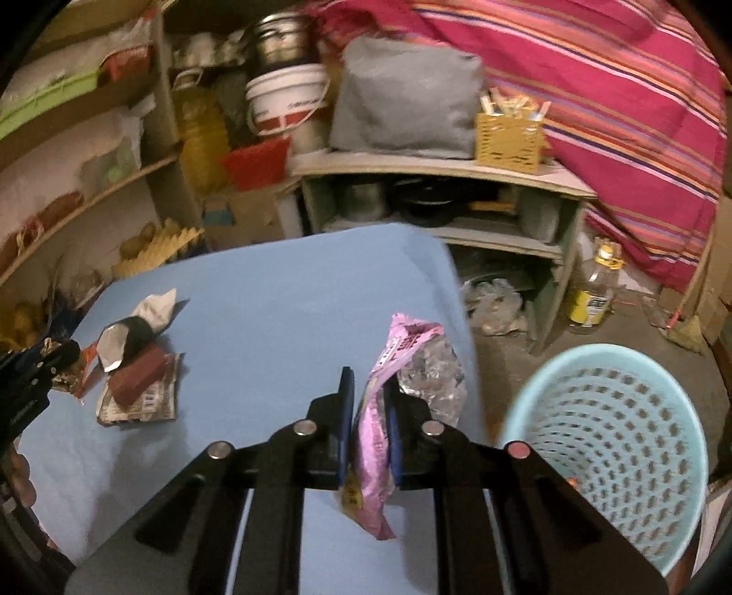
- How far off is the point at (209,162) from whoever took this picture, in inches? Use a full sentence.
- The point at (209,162) lies at roughly 30.1 inches from the camera.
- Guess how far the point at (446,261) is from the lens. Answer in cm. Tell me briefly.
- The depth of the point at (446,261) is 40.8 centimeters.
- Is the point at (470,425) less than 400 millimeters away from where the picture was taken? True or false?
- true
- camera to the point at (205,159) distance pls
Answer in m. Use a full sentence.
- From where the picture was taken, the point at (205,159) is about 0.745 meters away.
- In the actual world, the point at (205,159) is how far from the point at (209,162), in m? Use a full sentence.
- The direct distance between the point at (205,159) and the point at (209,162) works out to 0.022 meters.
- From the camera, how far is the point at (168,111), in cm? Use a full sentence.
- From where the picture was taken, the point at (168,111) is about 51.7 centimeters away.
